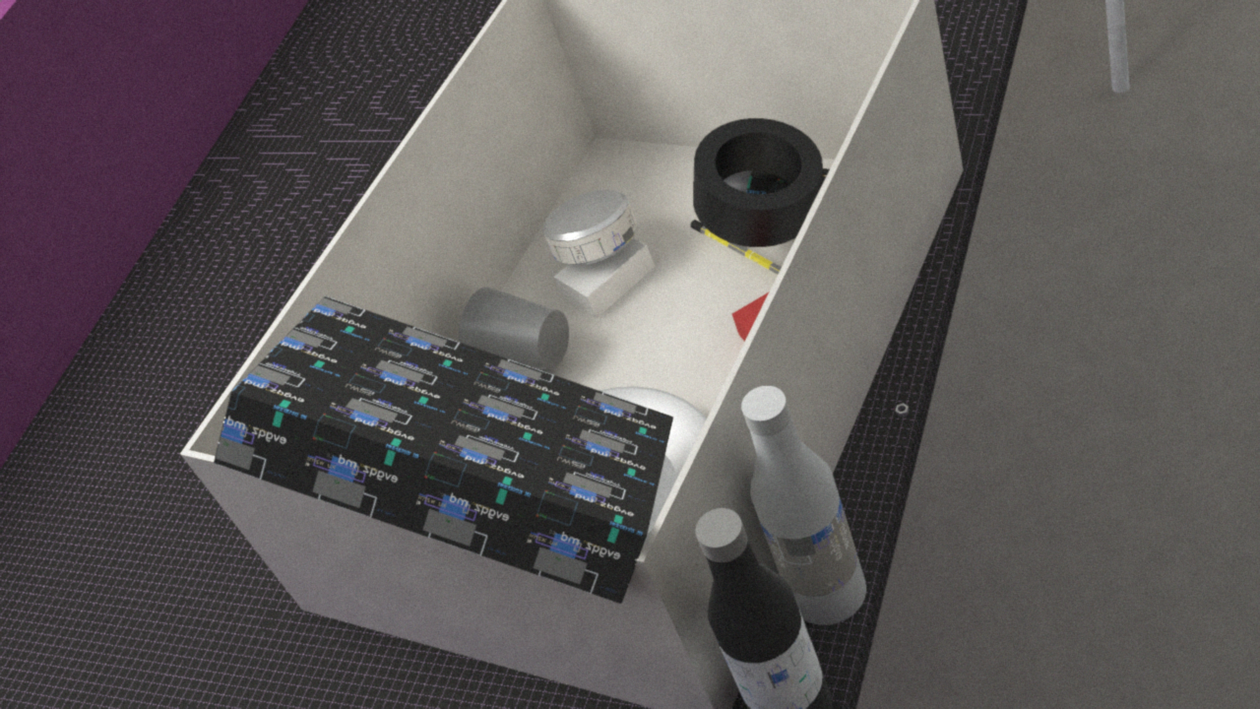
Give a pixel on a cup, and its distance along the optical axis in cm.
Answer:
(515,329), 141.8 cm

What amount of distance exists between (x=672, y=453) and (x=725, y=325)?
15.1cm

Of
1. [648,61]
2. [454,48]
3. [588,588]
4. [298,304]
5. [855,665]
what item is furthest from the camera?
[454,48]

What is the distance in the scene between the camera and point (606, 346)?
1465 millimetres

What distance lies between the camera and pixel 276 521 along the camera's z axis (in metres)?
1.230

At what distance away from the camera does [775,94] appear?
1511mm

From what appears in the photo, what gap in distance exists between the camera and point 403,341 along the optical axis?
1.175 metres

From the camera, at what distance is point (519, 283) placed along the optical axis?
155.5 cm

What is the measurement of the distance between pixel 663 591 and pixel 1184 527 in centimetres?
128.2

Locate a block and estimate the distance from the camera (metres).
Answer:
[604,278], 1.480 metres

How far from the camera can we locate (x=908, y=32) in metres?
1.307

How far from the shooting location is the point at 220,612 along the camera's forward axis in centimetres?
138.5

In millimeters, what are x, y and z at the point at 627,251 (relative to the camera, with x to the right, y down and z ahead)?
(-2, -97, 1495)

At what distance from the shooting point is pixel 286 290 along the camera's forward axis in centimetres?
165.2

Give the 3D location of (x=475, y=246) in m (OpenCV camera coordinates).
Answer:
(-0.146, -0.102, 1.505)

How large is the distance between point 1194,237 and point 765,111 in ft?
3.824

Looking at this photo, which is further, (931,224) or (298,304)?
(931,224)

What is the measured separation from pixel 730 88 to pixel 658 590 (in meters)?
0.641

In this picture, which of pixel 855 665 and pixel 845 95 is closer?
pixel 855 665
